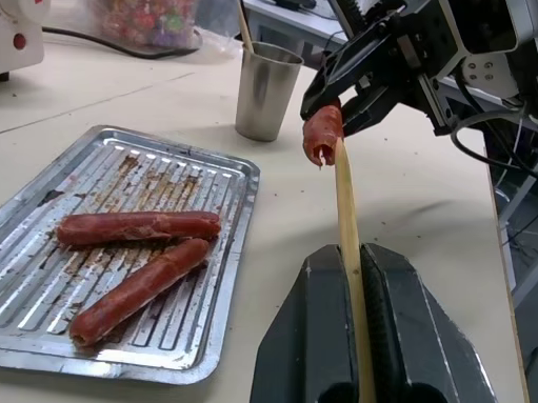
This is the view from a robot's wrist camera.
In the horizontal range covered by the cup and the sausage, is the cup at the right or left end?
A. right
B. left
A

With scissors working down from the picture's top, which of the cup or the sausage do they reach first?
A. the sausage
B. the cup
B

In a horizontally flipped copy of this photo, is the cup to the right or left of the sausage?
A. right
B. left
B

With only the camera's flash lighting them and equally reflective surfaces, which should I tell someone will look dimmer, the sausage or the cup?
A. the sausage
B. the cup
B

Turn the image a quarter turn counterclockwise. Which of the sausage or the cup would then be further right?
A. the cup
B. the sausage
B

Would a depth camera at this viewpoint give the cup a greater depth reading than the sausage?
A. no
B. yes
B

